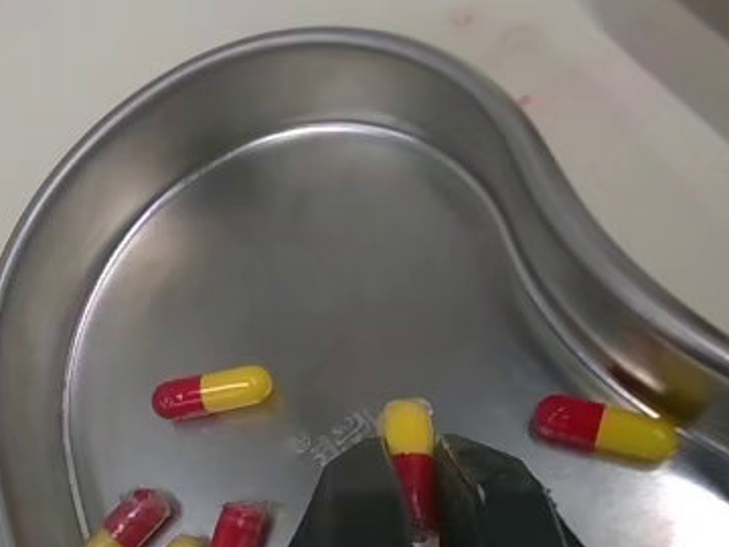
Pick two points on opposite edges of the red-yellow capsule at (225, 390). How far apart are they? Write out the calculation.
Actual size: about 2.4 cm
Edge pixels: (152, 404), (271, 382)
Apparent size = sqrt((271 - 152)^2 + (404 - 382)^2) = 121 px
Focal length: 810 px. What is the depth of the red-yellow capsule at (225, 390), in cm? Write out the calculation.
Distance from the camera = focal length * actual size / apparent size = 810 * 2.4 / 121 = 16.1 cm
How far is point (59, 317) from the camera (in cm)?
16.5
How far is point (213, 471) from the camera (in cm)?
15.5
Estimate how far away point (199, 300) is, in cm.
16.8
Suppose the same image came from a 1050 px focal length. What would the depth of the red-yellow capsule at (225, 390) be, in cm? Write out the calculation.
Distance from the camera = focal length * actual size / apparent size = 1050 * 2.4 / 121 = 20.8 cm
